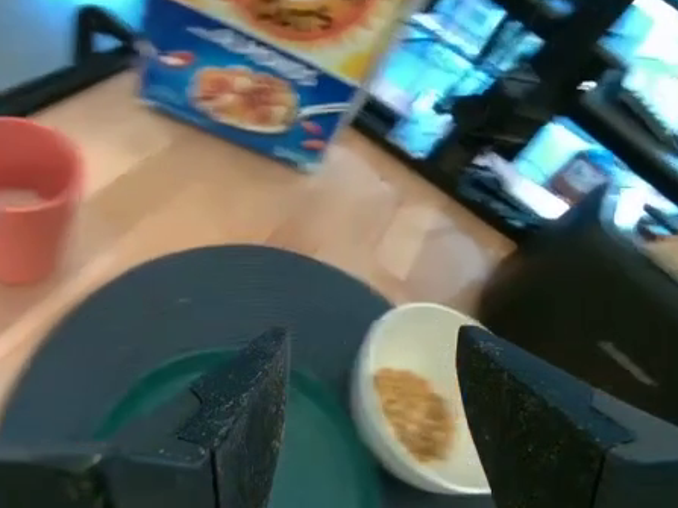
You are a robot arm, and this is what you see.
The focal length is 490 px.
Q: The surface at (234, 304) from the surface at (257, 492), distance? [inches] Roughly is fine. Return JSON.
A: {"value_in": 14}
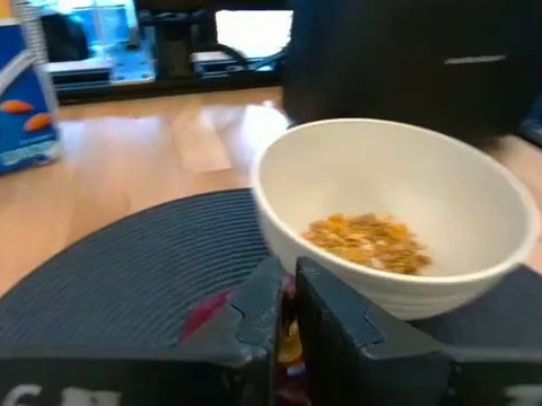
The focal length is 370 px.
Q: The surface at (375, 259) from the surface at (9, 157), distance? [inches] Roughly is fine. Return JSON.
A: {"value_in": 13}
